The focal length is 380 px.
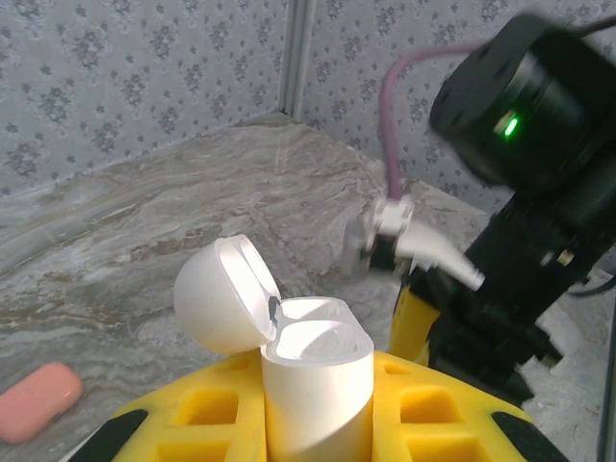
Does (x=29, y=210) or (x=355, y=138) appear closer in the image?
(x=29, y=210)

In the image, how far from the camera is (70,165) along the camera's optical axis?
1.838 feet

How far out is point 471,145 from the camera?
6.54 inches

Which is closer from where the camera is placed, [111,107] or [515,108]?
[515,108]

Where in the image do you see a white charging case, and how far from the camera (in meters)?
(319, 371), 0.063 meters

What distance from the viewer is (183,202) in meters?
0.55

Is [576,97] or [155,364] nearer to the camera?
[576,97]

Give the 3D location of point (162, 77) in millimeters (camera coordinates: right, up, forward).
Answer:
(-235, 251, 613)

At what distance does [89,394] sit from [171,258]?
0.576 feet

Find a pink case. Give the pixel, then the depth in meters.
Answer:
(38,399), 0.296 meters

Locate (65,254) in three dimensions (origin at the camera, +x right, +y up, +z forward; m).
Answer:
(-0.281, -0.027, 0.437)

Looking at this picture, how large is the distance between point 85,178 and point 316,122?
515 mm

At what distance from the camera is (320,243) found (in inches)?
20.67

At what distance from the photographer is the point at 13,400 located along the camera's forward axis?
29.5 cm

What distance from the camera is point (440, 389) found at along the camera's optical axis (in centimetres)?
7.2

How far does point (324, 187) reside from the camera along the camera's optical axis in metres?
0.64

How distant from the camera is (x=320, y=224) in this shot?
0.56 metres

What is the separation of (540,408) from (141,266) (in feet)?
1.51

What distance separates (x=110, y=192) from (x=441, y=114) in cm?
50.1
